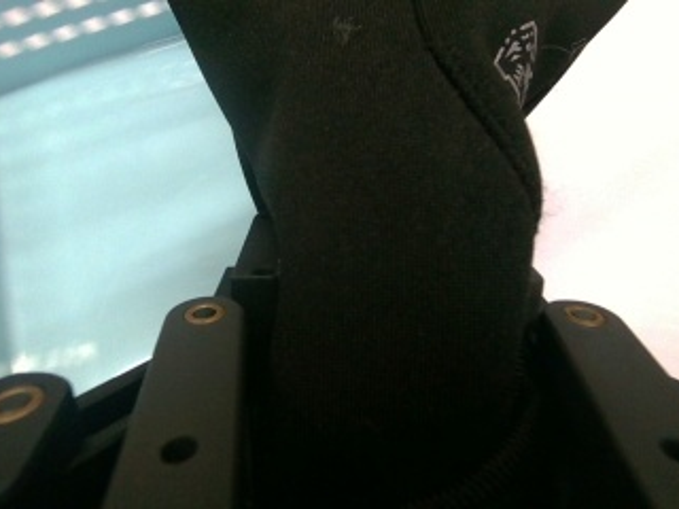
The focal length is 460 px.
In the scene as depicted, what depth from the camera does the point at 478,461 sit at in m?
0.069

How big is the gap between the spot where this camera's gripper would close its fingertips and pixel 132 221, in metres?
0.158

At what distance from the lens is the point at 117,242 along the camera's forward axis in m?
0.221

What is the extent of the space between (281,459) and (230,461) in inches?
0.87

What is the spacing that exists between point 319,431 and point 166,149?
0.203 metres

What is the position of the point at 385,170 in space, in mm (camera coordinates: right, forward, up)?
(7, 66, 12)

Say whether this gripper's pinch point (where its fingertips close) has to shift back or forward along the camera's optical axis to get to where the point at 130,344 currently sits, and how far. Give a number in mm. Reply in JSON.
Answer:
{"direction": "forward", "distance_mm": 96}

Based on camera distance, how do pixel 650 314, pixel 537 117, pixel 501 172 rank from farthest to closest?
pixel 537 117 → pixel 650 314 → pixel 501 172

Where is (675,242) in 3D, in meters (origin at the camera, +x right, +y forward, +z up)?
(0.163, 0.222, 0.006)

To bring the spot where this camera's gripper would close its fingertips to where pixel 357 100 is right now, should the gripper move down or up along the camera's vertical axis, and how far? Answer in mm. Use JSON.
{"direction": "up", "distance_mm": 24}

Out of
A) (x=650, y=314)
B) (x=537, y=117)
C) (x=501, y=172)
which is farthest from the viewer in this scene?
(x=537, y=117)

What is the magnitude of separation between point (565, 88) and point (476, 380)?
0.232 metres

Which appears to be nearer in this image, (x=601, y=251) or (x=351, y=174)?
(x=351, y=174)

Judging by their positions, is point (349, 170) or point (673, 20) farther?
point (673, 20)

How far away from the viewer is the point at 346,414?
6.8 cm

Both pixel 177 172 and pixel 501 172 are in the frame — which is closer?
pixel 501 172

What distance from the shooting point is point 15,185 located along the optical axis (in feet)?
0.758

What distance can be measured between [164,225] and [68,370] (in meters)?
0.077

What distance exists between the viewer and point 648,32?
25.5 cm

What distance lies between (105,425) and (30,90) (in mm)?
252

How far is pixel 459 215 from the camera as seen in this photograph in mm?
65

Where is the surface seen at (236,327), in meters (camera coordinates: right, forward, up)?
(-0.017, 0.074, -0.012)

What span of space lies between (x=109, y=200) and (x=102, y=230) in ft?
0.051

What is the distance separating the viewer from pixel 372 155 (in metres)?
0.066

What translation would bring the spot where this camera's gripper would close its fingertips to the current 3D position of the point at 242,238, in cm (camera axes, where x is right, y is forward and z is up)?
(-5.6, 10.9, 1.0)

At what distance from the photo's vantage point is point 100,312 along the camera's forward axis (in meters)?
0.212

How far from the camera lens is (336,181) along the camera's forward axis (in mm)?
68
